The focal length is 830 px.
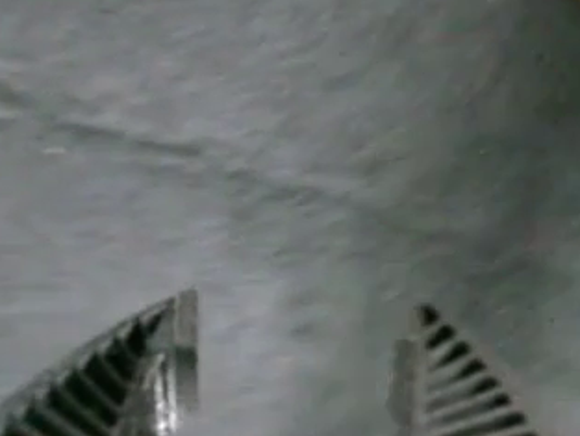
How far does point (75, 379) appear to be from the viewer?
0.107m

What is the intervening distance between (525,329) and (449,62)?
2.93 inches

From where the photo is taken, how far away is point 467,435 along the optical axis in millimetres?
98

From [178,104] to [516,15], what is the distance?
0.278 feet

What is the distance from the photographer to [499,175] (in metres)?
0.216

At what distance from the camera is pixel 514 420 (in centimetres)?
10.0

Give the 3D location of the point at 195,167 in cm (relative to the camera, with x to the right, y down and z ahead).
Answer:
(-2.3, -1.2, 20.5)

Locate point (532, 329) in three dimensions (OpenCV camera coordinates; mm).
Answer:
(65, 30, 227)

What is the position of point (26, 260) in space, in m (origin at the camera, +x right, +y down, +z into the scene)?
(-0.065, 0.011, 0.205)

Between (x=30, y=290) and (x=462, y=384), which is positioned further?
(x=30, y=290)

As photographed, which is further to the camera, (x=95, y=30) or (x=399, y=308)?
(x=399, y=308)

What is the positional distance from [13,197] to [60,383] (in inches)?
4.18

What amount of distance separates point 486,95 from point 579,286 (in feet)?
0.190

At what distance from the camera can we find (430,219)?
0.709 ft

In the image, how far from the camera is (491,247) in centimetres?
22.0

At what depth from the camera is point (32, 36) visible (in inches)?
7.60

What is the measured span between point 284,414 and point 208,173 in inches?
2.70

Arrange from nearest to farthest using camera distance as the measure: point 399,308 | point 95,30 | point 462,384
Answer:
point 462,384
point 95,30
point 399,308

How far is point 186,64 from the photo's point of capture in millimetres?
199

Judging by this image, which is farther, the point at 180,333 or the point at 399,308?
the point at 399,308

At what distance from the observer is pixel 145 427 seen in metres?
0.110

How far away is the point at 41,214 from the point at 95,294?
0.079ft

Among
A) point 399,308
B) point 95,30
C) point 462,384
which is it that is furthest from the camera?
point 399,308
